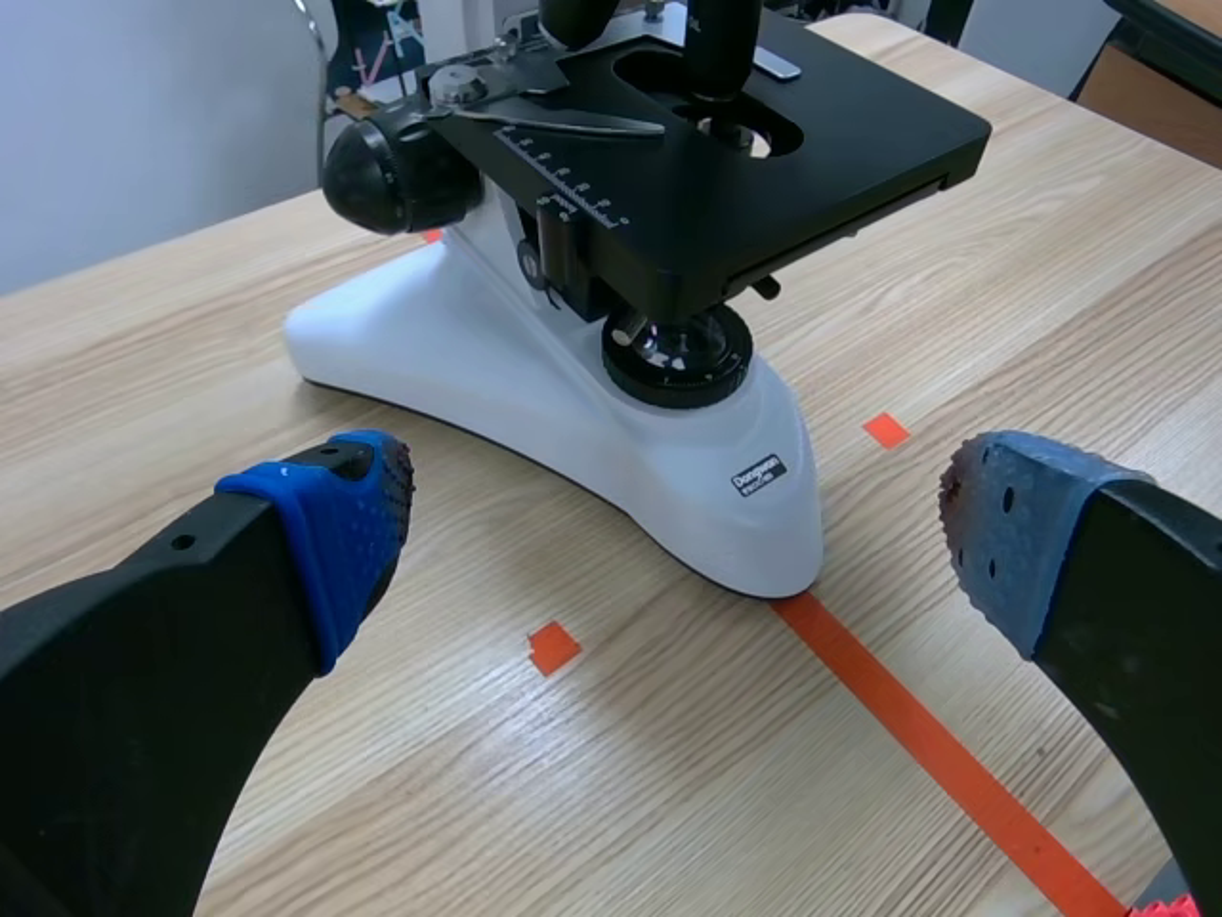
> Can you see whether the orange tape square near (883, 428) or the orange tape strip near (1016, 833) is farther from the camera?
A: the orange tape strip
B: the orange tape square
B
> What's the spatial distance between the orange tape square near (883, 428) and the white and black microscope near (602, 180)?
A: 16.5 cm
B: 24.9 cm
B
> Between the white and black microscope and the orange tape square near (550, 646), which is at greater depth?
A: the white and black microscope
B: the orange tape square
B
